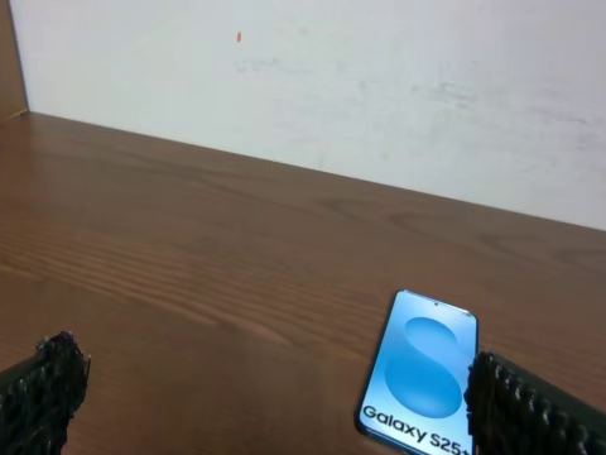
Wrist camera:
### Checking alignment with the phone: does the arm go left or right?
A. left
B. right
B.

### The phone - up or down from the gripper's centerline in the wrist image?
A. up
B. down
B.

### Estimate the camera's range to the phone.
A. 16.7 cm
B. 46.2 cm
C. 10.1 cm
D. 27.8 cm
D.

